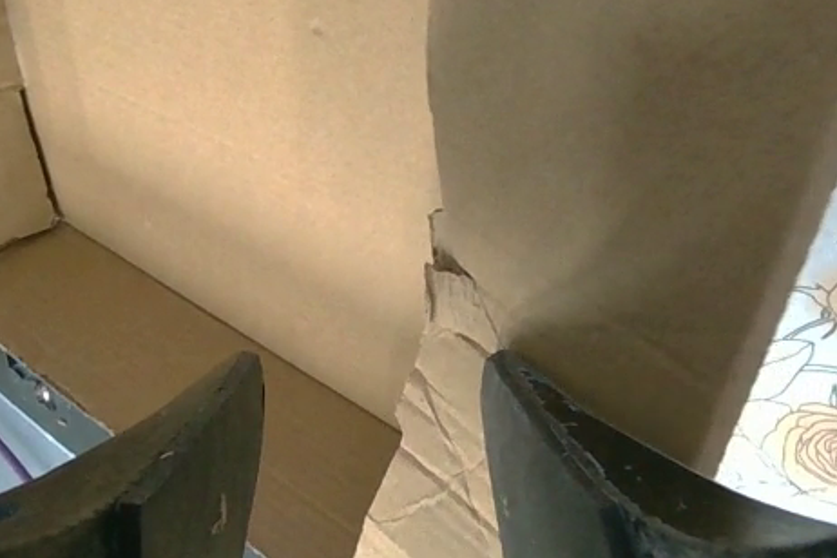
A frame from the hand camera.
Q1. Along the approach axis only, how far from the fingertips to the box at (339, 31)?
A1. Roughly 8.8 cm.

